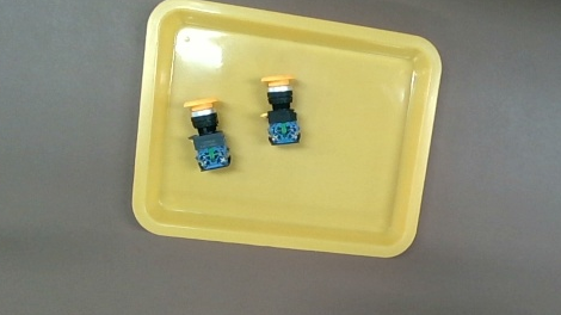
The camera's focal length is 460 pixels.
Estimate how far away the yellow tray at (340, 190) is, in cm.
53.1
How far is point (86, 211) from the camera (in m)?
0.54
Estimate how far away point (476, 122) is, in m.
0.58
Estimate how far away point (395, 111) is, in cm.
56.7
